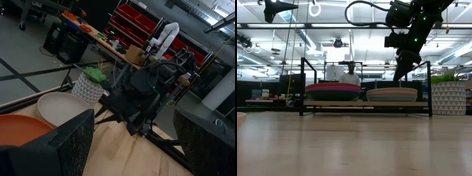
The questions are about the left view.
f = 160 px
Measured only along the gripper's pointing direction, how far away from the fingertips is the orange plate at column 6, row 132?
18.8 cm.
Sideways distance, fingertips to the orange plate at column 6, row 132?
25.9 cm left.
